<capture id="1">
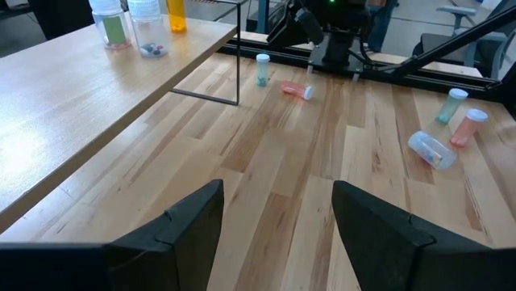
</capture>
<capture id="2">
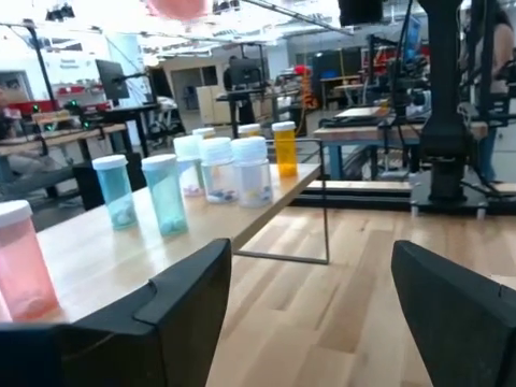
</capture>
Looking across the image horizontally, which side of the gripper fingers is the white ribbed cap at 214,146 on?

Left.

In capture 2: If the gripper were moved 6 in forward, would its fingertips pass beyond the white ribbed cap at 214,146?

No.

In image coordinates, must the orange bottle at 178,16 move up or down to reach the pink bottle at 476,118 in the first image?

Down.

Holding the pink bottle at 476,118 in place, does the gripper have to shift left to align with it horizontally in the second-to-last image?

No.

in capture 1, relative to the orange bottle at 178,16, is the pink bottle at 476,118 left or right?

Right.

